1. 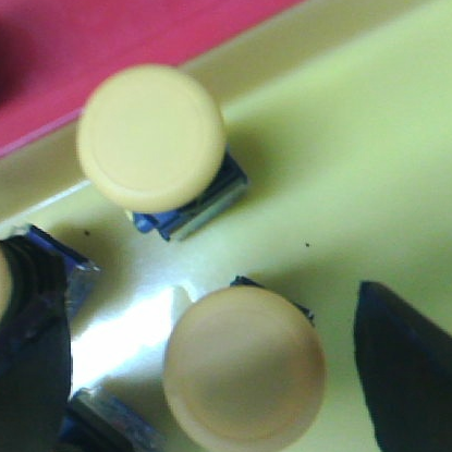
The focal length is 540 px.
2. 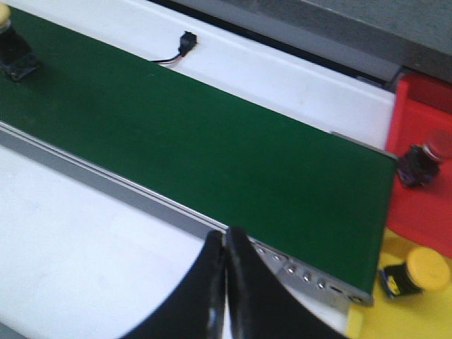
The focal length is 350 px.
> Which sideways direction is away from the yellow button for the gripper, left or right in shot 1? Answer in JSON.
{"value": "right"}
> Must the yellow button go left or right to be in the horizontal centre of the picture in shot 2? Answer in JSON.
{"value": "left"}
